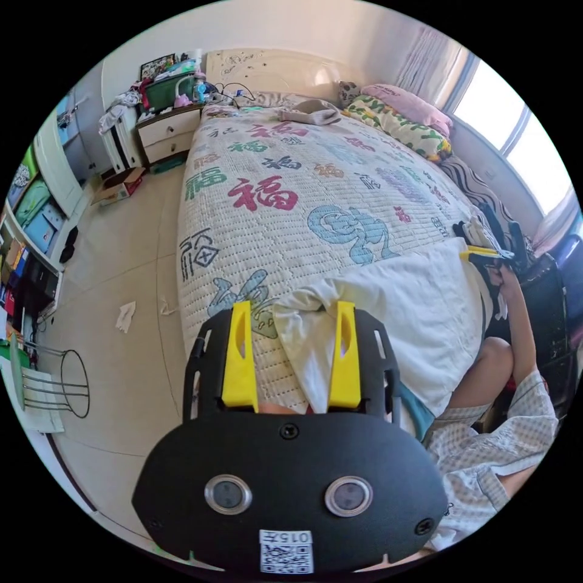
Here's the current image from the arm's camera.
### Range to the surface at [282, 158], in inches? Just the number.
12.5

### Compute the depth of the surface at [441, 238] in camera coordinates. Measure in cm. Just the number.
31.2

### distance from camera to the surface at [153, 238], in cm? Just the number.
68.1

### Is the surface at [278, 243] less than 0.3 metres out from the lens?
yes

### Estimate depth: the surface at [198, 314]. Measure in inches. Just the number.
6.7

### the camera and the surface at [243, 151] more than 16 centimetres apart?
yes

